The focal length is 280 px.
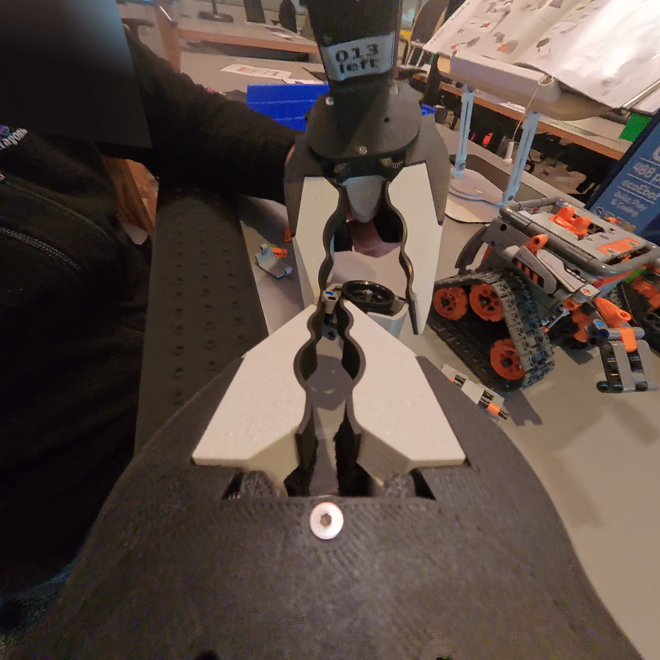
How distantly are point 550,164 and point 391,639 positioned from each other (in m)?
2.235

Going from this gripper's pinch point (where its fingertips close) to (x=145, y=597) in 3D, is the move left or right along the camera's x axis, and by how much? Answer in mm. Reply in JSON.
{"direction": "left", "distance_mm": 28}

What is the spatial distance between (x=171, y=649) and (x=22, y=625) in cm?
101.0

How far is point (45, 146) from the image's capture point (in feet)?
0.708

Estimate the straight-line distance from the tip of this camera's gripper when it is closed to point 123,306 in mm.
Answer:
219

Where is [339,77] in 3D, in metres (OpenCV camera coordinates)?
(0.006, -0.155, 0.170)

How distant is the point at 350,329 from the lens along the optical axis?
10.9 cm

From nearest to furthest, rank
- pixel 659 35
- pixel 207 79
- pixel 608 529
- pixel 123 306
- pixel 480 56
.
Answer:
1. pixel 608 529
2. pixel 123 306
3. pixel 659 35
4. pixel 480 56
5. pixel 207 79

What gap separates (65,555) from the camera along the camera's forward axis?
0.260 metres

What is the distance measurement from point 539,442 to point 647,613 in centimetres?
9.8

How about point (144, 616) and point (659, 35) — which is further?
point (659, 35)

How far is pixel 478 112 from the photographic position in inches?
81.41

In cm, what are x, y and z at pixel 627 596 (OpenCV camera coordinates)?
(17.7, 15.8, 16.4)

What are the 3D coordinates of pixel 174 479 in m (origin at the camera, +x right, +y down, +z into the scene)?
(-0.033, 0.032, 0.059)

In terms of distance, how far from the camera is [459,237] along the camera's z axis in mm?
424

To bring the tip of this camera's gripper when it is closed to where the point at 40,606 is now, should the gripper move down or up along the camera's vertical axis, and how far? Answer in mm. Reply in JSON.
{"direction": "down", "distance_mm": 527}

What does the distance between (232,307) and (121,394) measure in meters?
0.122

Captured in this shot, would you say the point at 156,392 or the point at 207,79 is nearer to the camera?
the point at 156,392

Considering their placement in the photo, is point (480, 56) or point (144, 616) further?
point (480, 56)

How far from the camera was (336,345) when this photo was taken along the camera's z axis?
0.868ft

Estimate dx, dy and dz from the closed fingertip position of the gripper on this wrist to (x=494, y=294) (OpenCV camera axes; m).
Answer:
(0.142, -0.016, 0.089)

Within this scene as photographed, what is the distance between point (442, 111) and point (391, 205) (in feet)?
7.898

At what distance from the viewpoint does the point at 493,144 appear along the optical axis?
2.251 m

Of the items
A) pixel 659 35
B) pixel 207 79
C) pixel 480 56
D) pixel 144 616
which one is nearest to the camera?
pixel 144 616

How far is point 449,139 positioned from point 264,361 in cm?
93.6

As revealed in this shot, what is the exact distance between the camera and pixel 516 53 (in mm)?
383

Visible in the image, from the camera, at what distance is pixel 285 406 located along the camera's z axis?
7.6cm
